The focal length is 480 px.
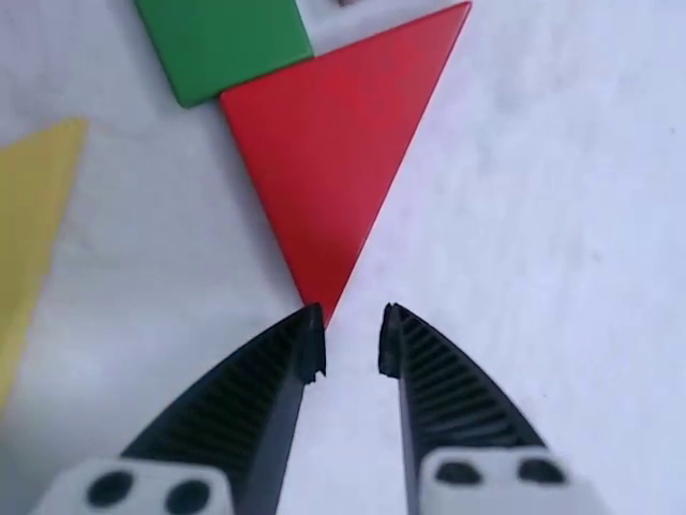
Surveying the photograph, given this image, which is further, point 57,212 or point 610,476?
point 610,476

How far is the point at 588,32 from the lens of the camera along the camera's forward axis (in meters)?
0.131

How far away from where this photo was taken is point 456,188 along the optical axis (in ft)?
0.440

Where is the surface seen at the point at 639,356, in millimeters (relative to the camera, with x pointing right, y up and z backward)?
(88, -30, -150)

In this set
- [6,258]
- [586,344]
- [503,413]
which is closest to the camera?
[503,413]

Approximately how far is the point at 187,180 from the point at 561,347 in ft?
0.385

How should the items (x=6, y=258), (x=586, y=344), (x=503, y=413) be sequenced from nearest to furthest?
(x=503, y=413)
(x=6, y=258)
(x=586, y=344)

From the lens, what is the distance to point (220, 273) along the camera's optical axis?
0.130 metres

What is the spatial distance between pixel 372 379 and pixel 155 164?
83mm

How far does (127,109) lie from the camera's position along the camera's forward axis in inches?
4.76

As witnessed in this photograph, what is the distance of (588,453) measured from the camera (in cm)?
15.5

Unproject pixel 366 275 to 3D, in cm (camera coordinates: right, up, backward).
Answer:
(0.3, -0.5, -13.5)

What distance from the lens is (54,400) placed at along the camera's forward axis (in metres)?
0.131

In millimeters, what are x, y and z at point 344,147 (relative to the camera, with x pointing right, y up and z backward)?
(-3, 29, -125)

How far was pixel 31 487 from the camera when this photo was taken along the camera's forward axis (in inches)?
5.28

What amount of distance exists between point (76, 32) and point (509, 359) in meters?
0.145

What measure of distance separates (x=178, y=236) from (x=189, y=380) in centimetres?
4.0

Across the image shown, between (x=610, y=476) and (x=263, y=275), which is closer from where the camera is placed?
(x=263, y=275)

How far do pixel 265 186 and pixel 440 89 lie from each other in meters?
0.053

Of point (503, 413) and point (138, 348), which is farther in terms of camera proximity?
point (138, 348)

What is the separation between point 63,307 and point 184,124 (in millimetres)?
57

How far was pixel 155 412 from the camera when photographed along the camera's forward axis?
13.4 centimetres

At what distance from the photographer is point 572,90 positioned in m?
0.133
